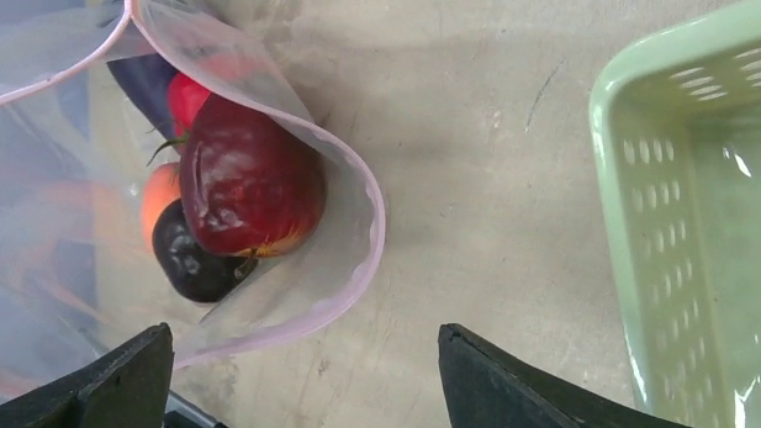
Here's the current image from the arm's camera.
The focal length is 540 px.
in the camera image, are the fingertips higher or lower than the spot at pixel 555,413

Higher

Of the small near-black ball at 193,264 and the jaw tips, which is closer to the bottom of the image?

The jaw tips

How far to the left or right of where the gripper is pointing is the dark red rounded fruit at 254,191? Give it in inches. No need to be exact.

Left: 1 in

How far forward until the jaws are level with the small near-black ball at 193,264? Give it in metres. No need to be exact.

0.11 m

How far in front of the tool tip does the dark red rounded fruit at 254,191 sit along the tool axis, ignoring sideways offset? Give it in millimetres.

95 mm

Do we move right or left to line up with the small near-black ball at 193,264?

Left

